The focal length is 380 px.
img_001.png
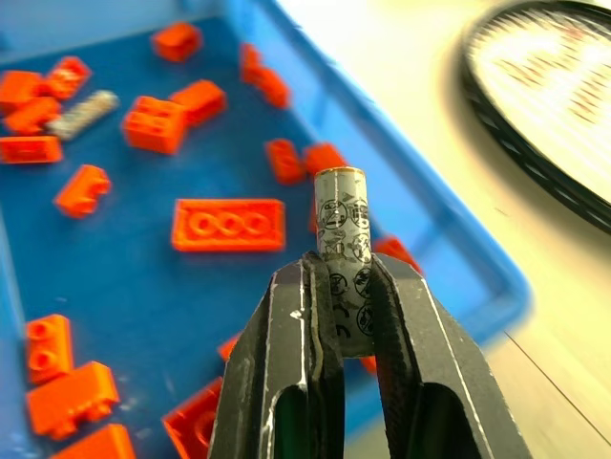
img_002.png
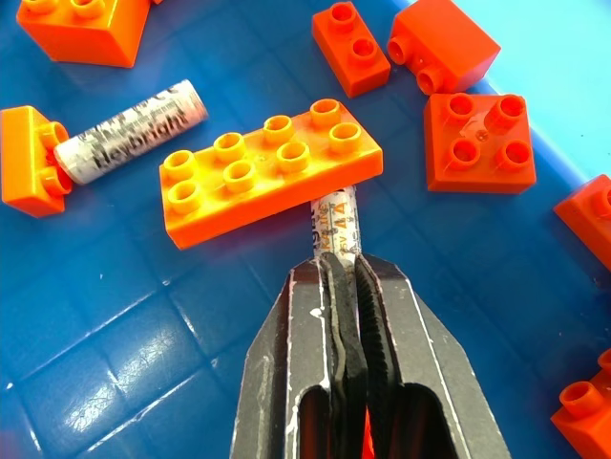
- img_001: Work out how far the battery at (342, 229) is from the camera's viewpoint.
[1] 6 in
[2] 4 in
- 2
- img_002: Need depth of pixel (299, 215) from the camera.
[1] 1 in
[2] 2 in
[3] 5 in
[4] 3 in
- 3
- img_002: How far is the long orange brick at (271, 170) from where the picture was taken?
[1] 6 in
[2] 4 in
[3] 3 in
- 2
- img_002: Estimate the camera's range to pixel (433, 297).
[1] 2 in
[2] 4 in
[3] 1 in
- 2
